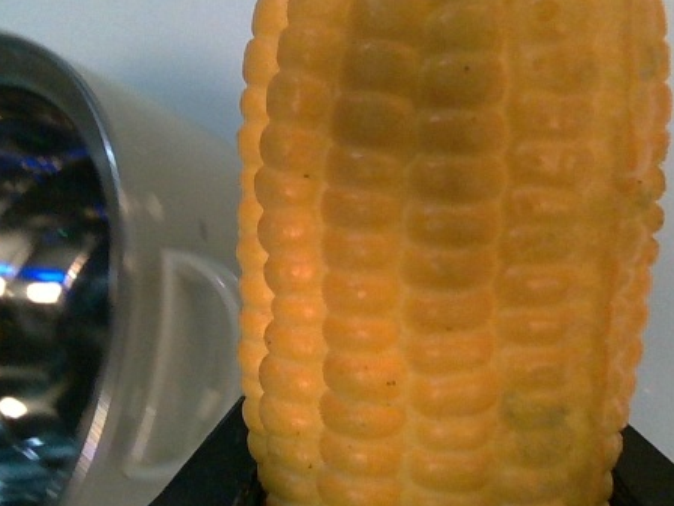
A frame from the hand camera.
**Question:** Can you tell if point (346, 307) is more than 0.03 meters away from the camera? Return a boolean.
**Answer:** true

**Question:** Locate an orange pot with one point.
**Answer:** I can't find the orange pot in this picture.

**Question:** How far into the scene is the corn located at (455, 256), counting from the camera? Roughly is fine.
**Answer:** about 0.06 meters

